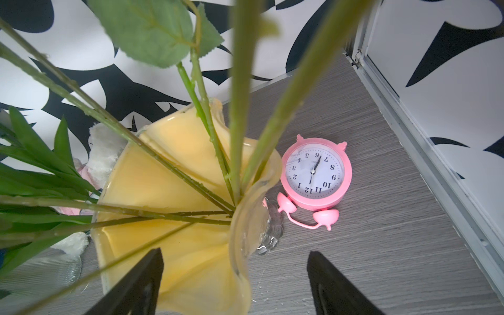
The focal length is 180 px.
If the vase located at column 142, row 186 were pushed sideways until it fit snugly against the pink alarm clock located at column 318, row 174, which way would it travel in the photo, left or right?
Right.
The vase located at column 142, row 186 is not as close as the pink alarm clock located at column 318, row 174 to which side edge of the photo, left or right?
Right.
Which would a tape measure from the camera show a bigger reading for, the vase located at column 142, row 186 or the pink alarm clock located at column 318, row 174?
The pink alarm clock.
